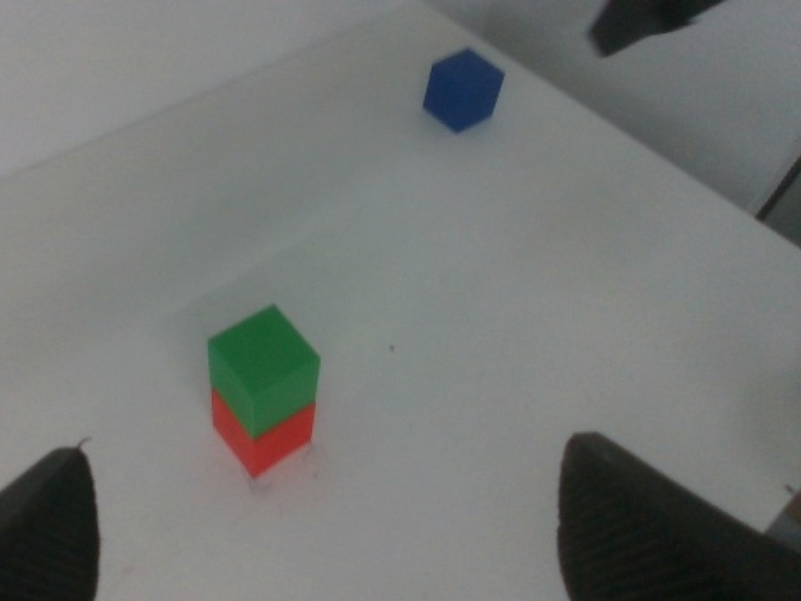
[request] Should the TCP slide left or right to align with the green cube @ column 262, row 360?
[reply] Left
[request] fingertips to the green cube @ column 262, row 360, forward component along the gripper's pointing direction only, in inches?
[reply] 12.2 inches
